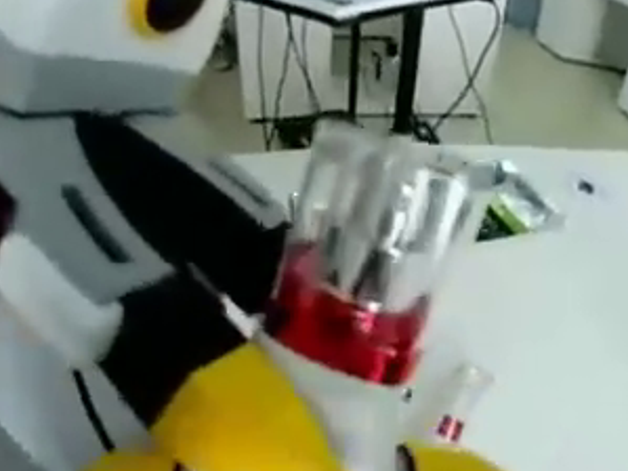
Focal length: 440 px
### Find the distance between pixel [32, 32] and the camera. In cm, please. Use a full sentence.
The estimated depth of pixel [32, 32] from the camera is 8 cm.

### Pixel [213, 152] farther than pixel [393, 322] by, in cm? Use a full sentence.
The distance from the camera to pixel [213, 152] exceeds that to pixel [393, 322] by 6 cm.

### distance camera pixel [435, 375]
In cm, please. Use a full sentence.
The range from the camera to pixel [435, 375] is 30 cm.

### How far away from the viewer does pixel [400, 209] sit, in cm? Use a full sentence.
The z-distance from the camera to pixel [400, 209] is 8 cm.

